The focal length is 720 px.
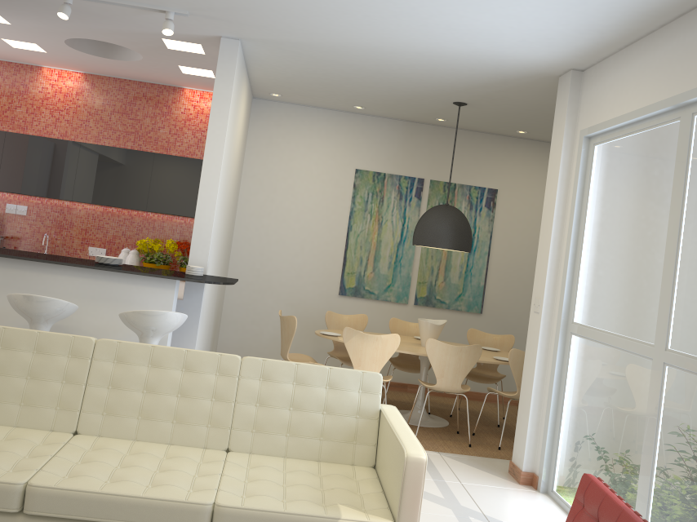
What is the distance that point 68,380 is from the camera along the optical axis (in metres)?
3.83

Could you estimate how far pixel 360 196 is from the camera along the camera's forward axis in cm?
851

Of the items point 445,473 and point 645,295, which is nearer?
point 645,295

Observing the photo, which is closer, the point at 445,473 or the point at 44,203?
the point at 445,473

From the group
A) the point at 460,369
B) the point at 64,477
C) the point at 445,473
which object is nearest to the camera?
the point at 64,477

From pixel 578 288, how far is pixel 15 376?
376cm

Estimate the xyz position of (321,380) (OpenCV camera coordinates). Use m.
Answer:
(-0.15, 0.65, 3.99)

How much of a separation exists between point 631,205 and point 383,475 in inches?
93.8

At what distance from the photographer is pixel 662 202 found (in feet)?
14.0

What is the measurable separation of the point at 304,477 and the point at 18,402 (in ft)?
5.05

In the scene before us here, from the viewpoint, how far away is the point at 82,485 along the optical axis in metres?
3.11

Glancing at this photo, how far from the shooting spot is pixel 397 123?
8.54 metres

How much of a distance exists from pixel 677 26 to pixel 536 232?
185 inches

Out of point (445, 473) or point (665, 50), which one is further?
point (445, 473)

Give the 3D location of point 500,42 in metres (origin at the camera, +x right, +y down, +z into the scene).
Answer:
(1.09, -1.57, 5.09)

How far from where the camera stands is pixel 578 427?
506cm

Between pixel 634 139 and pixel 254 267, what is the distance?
487cm

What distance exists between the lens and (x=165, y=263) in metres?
7.94

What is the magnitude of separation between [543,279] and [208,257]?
268cm

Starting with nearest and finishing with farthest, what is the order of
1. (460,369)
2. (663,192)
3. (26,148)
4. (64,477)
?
(64,477)
(663,192)
(460,369)
(26,148)

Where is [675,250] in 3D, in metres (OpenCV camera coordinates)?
(1.82, -0.06, 4.04)

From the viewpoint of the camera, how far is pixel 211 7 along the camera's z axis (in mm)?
5174

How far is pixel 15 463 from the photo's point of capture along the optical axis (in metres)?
3.27
